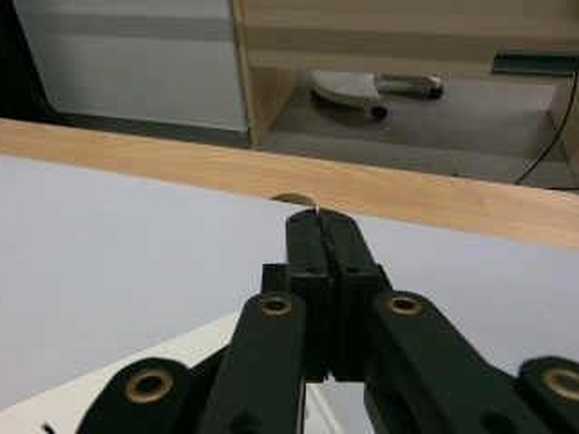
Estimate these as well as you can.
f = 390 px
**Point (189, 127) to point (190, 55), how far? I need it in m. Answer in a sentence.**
Point (189, 127) and point (190, 55) sit about 0.29 metres from each other.

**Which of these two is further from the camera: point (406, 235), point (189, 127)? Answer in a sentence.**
Between point (406, 235) and point (189, 127), the greater distance from the camera belongs to point (189, 127).

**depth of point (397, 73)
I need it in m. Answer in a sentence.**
Point (397, 73) is at a depth of 1.25 metres.

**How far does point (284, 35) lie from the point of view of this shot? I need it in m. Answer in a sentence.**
The distance between the lens and point (284, 35) is 1.26 metres.

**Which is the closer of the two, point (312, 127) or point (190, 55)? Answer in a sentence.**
Between point (312, 127) and point (190, 55), the lens is nearest to point (190, 55).

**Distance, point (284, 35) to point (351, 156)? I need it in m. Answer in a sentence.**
A string stretched from point (284, 35) to point (351, 156) would measure 0.50 metres.

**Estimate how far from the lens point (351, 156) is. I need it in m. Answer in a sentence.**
In camera coordinates, point (351, 156) has a depth of 1.51 metres.

